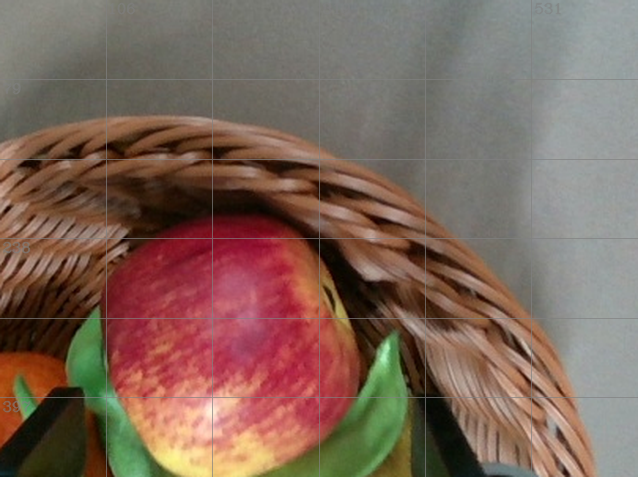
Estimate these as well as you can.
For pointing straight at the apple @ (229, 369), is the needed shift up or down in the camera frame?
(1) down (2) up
2
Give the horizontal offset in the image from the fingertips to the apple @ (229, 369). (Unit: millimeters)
left: 3 mm
